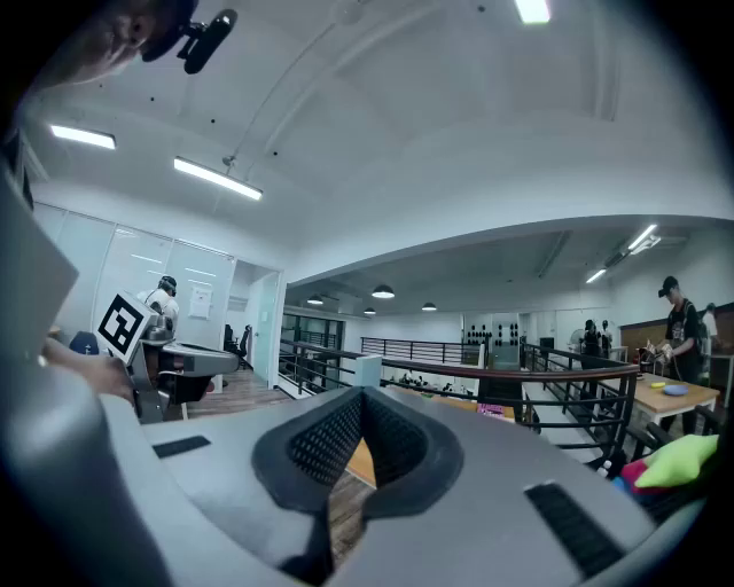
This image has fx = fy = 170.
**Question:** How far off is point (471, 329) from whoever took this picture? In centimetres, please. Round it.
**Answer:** Estimated at 689 cm.

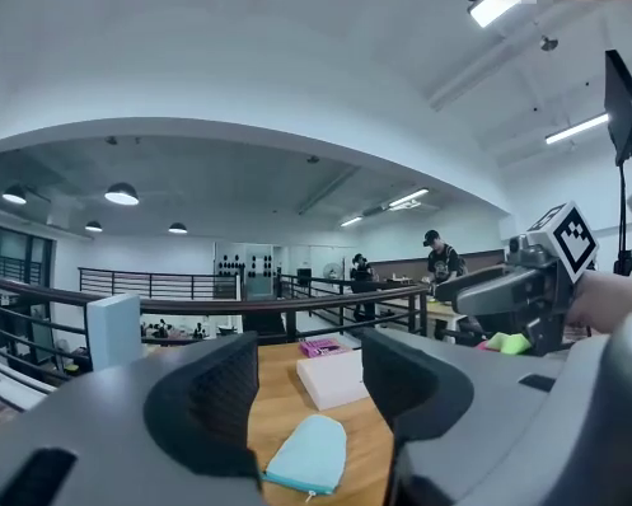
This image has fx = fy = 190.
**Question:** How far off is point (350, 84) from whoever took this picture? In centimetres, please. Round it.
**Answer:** Estimated at 156 cm.

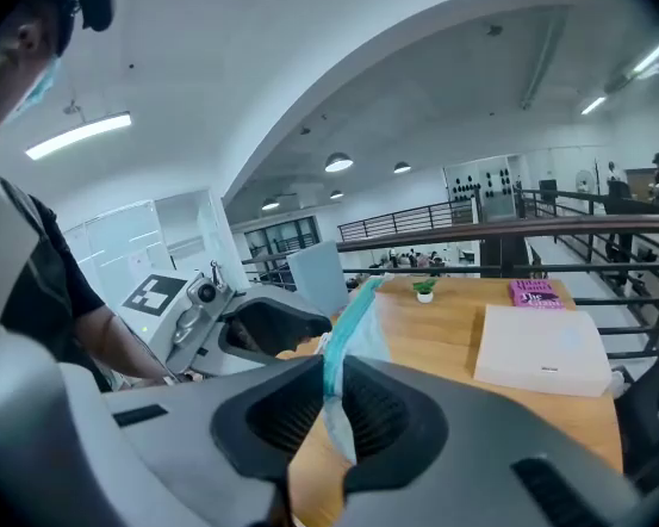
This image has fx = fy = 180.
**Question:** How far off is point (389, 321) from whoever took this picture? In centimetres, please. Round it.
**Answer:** Estimated at 64 cm.

